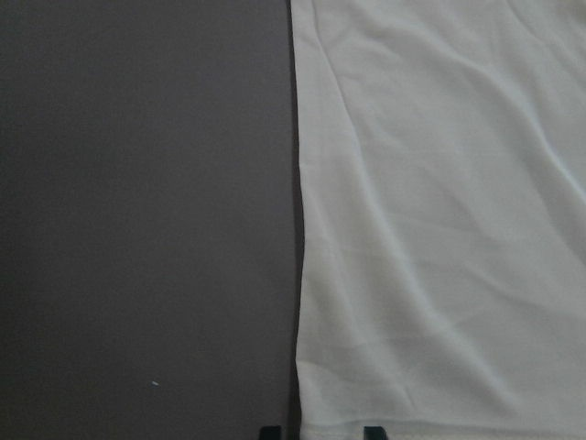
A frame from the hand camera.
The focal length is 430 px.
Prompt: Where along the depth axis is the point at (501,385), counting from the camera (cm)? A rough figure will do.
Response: approximately 18 centimeters

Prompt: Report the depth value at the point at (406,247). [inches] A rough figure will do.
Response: approximately 7 inches

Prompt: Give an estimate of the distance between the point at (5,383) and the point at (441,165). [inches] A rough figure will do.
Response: approximately 8 inches

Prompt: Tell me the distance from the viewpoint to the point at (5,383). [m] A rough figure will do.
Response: approximately 0.15 meters

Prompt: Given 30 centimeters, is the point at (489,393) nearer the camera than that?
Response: yes

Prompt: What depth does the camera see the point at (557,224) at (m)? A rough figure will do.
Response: approximately 0.19 meters

